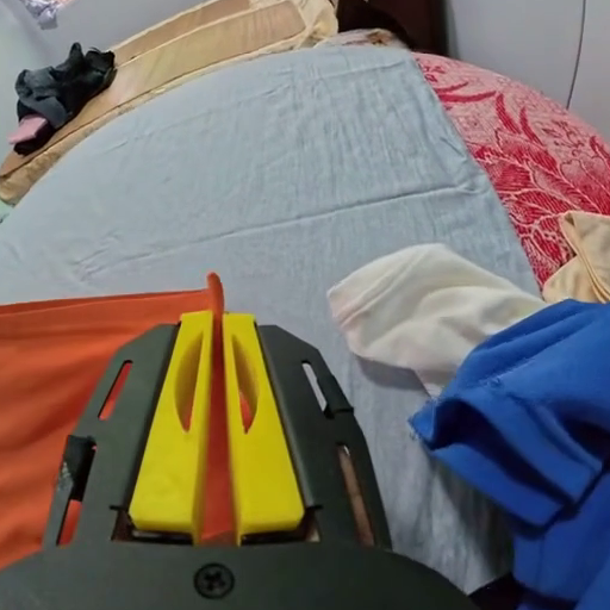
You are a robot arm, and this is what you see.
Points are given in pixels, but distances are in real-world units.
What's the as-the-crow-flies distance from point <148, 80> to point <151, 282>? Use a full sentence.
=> The 3D distance between point <148, 80> and point <151, 282> comes to 1864 mm.
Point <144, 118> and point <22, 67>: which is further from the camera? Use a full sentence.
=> Looking at point <144, 118> and point <22, 67>, the one further back is point <22, 67>.
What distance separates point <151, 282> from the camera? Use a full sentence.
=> Point <151, 282> is at a depth of 418 mm.
